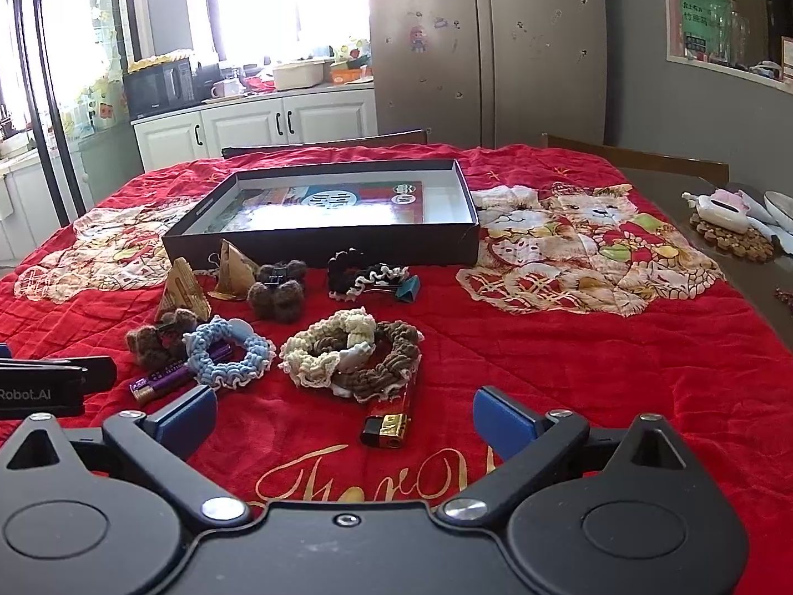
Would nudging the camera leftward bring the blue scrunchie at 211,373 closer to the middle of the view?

Yes

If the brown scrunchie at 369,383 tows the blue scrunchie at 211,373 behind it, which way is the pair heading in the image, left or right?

Right

